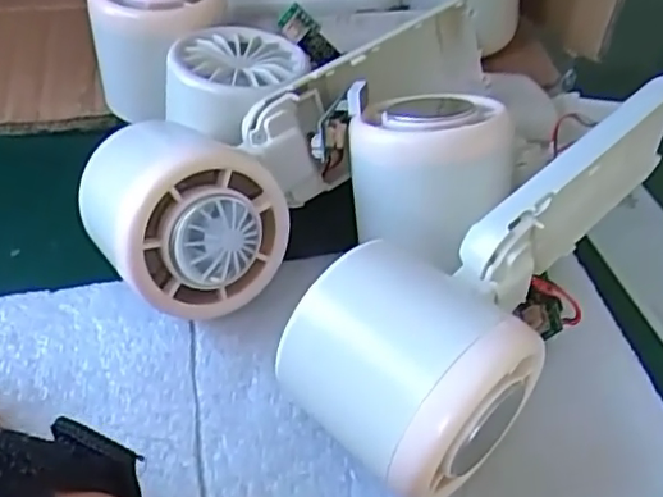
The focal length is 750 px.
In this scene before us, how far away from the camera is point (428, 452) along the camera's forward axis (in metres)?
0.184

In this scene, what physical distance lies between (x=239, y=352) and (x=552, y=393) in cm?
10.1

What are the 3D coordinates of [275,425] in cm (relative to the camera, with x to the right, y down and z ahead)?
(-1.7, 5.3, 22.6)

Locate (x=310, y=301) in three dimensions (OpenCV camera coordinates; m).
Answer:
(-0.006, 0.014, 0.204)

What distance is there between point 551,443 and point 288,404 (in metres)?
0.081

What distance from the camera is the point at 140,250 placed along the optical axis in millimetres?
227

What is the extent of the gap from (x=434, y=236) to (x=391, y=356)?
4.2 centimetres

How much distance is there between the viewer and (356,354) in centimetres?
19.9

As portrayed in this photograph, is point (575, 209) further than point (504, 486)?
Yes

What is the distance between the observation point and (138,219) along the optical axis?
22.4 centimetres

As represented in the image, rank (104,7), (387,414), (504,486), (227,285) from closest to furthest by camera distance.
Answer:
(387,414)
(504,486)
(227,285)
(104,7)

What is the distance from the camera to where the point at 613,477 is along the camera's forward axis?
222mm

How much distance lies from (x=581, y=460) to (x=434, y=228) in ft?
0.272

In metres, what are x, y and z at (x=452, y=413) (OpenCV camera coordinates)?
(0.029, 0.040, 0.181)

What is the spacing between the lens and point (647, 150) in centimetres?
27.2

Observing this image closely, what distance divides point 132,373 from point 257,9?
20.9 centimetres

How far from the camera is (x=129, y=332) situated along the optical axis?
247 mm

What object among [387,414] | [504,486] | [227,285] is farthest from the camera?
[227,285]

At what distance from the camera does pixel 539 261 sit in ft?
0.824

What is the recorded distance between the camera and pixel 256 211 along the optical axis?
0.242 m

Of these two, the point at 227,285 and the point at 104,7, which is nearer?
the point at 227,285

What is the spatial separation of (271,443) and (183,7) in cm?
17.8
